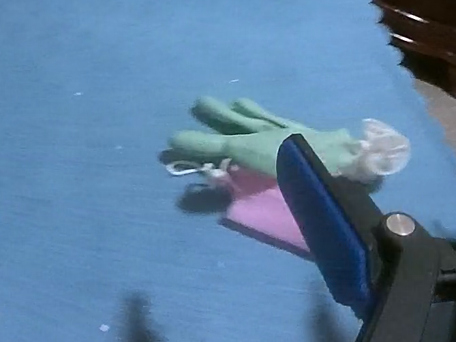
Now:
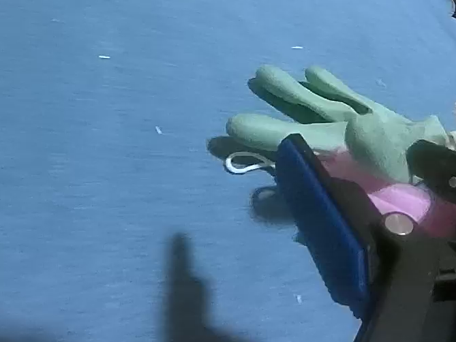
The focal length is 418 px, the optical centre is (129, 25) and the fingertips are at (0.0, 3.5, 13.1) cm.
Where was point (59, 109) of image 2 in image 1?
[38, 133]
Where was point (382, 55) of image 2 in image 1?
[305, 83]
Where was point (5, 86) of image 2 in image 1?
out of view
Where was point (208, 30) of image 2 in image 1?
[159, 71]
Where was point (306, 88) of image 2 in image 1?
[234, 112]
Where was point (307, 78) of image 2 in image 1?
[235, 105]
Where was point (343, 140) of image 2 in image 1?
[261, 147]
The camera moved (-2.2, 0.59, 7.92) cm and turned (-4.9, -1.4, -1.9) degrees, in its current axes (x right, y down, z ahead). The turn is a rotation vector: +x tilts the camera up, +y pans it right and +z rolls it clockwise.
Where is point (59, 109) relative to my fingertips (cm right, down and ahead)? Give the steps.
Match in image 1: (38, 133)
Lens distortion: too large to triangulate
Estimated depth ≈ 21.7 cm
Right of the camera ≈ -3.7 cm
Down from the camera ≈ 4.5 cm
Offset = (right, down, depth) − fingertips = (-3.7, 4.5, 21.7) − (0.0, 3.5, 13.1) = (-3.7, 1.0, 8.6) cm
Is that point where the fingertips would close? no
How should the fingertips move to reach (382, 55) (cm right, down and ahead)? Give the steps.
Match in image 1: (305, 83)
Lens distortion: too large to triangulate
Estimated depth ≈ 26.9 cm
Right of the camera ≈ 18.8 cm
Down from the camera ≈ 2.3 cm
Offset = (right, down, depth) − fingertips = (18.8, 2.3, 26.9) − (0.0, 3.5, 13.1) = (18.8, -1.2, 13.8) cm
Is that point where the fingertips would close? no
